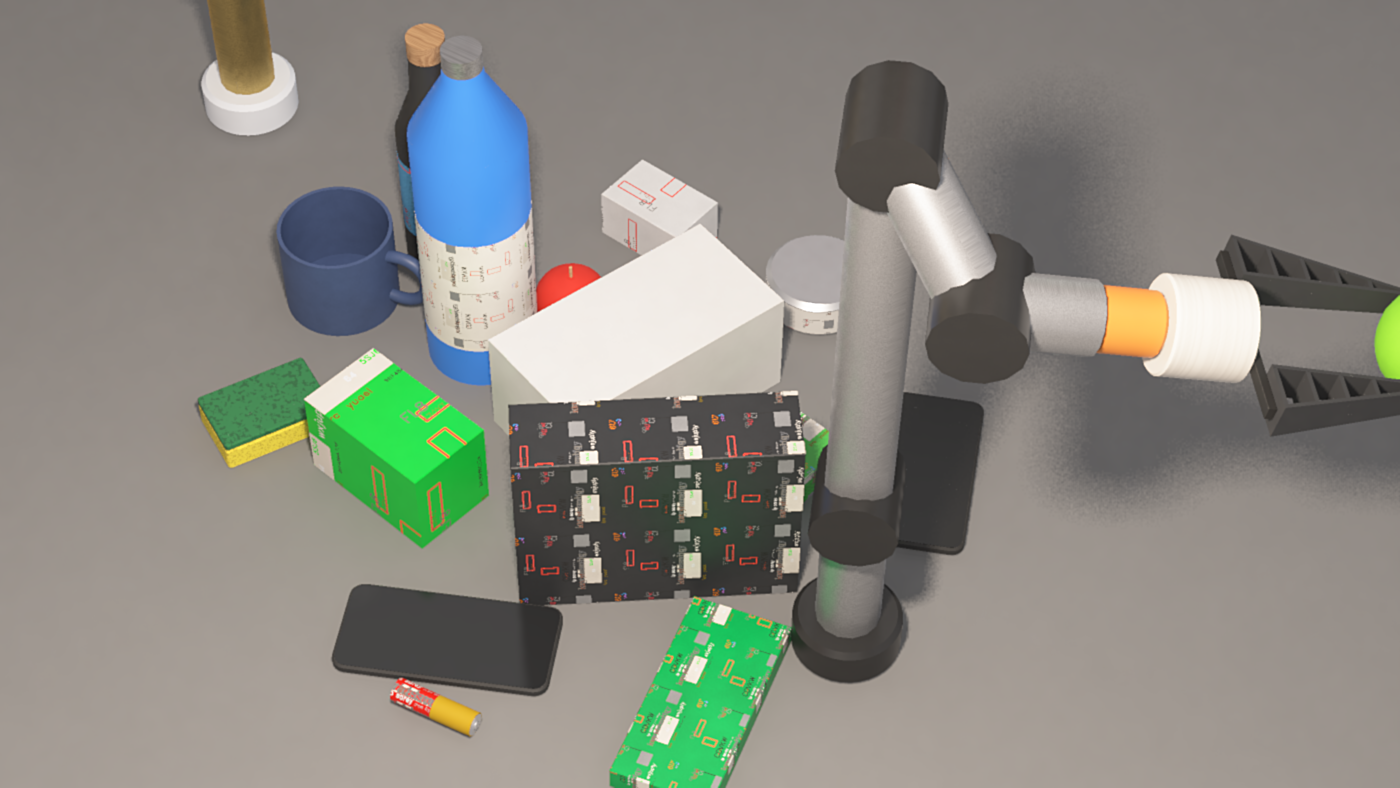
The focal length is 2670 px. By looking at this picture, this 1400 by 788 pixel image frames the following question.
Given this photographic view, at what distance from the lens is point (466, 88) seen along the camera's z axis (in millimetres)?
1901

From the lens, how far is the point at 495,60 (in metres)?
2.350

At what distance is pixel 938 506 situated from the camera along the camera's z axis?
2.012 metres

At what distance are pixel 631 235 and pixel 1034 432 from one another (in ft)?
1.219

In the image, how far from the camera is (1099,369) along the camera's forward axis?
6.943 ft

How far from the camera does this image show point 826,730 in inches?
74.33

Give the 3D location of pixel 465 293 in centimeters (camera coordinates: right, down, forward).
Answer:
(-17.8, -7.6, 202.0)

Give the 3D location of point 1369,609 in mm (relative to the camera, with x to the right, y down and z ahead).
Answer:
(493, 159, 1963)

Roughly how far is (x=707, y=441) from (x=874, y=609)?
171 mm

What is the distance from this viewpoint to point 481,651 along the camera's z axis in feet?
6.299

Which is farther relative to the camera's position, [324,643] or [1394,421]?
[1394,421]

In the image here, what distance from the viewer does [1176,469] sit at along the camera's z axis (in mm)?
2049

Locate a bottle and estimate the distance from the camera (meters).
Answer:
(471,212), 1.955 meters

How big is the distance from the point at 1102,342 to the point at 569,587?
52.3 cm

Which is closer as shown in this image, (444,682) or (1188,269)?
(444,682)

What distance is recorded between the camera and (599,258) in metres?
2.191

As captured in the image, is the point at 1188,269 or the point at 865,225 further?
the point at 1188,269

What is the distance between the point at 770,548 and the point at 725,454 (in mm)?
110
